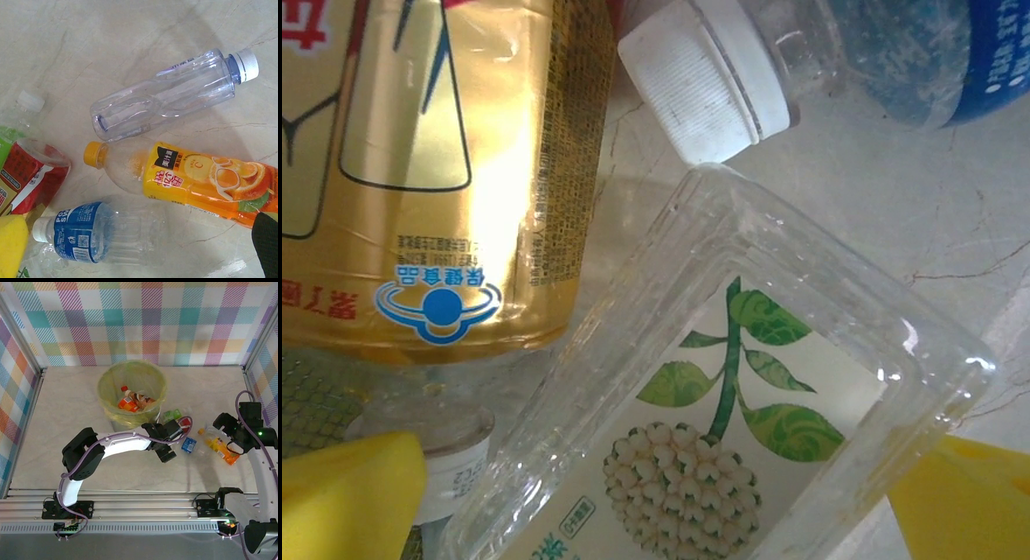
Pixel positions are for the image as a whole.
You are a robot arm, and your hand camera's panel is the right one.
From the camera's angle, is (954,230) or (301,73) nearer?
(301,73)

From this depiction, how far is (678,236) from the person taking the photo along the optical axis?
69 millimetres

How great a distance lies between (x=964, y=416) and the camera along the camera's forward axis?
0.112 m

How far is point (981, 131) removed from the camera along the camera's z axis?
106mm

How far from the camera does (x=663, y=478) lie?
69 mm

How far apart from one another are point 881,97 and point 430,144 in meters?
0.073

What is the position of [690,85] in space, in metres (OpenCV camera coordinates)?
(0.007, -0.033, 0.076)

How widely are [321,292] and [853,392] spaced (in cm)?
8.3

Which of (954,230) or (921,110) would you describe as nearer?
(921,110)

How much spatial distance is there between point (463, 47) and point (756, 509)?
83 millimetres

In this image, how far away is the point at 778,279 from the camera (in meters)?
0.065

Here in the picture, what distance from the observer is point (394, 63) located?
0.068 metres

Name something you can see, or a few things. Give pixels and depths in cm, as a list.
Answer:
- white cap [707, 77]: 7.5 cm
- flower label [727, 421]: 6.6 cm
- gold-labelled bottle [434, 174]: 7.3 cm

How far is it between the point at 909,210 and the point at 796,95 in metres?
0.056

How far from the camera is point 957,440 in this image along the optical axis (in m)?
0.082

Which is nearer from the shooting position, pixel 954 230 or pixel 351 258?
pixel 351 258

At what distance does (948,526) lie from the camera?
7.5 cm

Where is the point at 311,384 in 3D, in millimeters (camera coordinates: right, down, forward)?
(-79, 24, 106)
